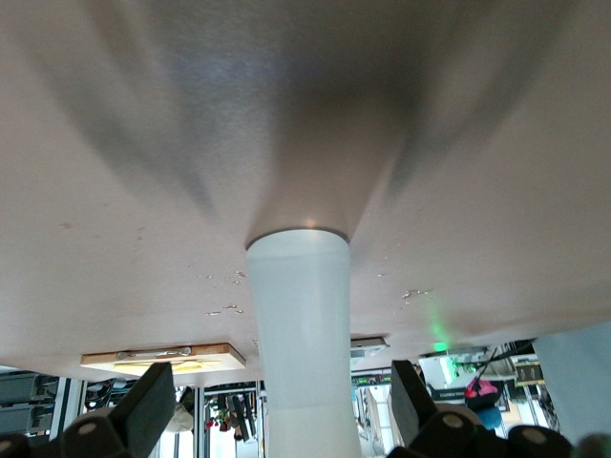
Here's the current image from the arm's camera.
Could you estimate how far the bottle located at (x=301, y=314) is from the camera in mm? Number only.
214

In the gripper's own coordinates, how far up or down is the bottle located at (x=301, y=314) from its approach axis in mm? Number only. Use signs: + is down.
-5

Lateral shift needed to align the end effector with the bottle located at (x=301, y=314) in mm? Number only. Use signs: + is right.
+8

